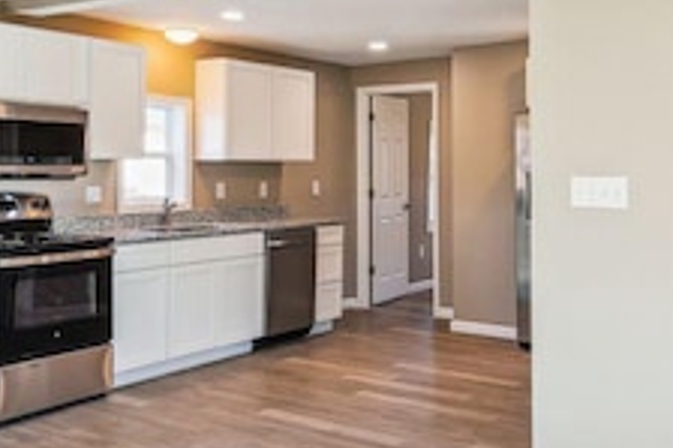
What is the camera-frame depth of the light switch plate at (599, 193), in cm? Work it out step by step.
Edges: (569, 193), (630, 193)
Actual size across the line of sight: about 21.5 cm
Size in pixels = 630 - 569 = 61 px
Focal length: about 820 px
Distance from the camera = focal length * actual size / size in pixels = 820 * 21.5 / 61 = 289.0 cm
